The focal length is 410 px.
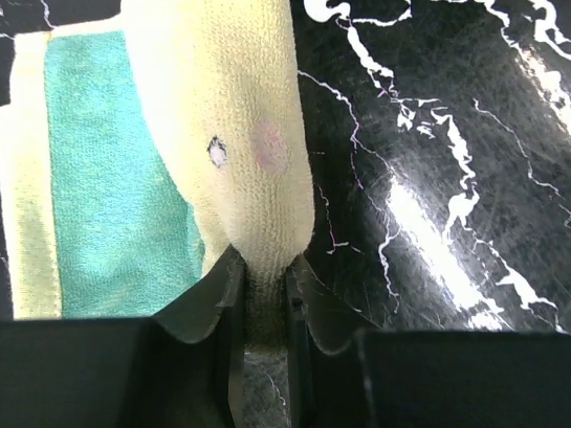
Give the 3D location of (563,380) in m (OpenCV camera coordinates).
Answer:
(0.021, 0.013, 0.032)

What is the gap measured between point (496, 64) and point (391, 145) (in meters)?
0.049

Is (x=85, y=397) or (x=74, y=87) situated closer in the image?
(x=85, y=397)

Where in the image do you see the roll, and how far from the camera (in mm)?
[235, 109], 114 mm

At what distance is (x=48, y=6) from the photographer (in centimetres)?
18.1

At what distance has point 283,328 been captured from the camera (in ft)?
0.406

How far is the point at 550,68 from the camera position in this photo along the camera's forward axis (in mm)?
154

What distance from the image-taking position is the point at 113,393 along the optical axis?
34mm

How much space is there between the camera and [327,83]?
16.6cm

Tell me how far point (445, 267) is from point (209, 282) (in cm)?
10.3

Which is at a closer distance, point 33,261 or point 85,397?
point 85,397

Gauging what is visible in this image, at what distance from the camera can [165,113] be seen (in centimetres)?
11.9

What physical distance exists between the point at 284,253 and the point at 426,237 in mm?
73

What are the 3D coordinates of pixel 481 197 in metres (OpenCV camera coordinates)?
(0.077, -0.007, 0.162)

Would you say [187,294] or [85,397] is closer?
[85,397]

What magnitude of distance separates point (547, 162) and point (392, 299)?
8.0 cm

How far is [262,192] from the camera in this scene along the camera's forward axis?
0.116m

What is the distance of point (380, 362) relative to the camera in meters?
0.041
